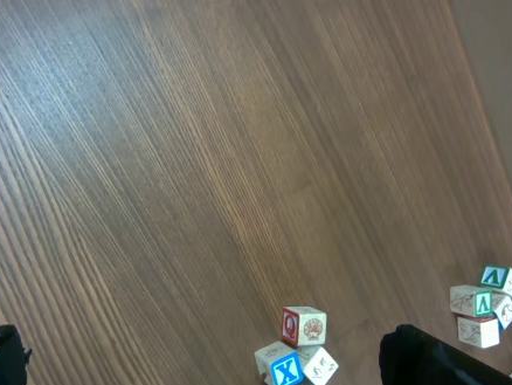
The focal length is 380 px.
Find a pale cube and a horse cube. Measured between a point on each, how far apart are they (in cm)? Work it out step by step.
Pale cube: at (477, 329), depth ≈ 43.9 cm
Horse cube: at (276, 357), depth ≈ 34.4 cm
Gap in the image plane ≈ 25.3 cm
Depth gap = 43.9 - 34.4 = 9.5 cm
Total distance = sqrt(gap in the image plane^2 + depth gap^2) = sqrt(25.3^2 + 9.5^2) = 27.0 cm
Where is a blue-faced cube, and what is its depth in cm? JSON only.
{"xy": [503, 279], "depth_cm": 45.3}
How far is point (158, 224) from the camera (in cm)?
33.4
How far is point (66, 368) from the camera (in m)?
0.307
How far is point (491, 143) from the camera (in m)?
0.486
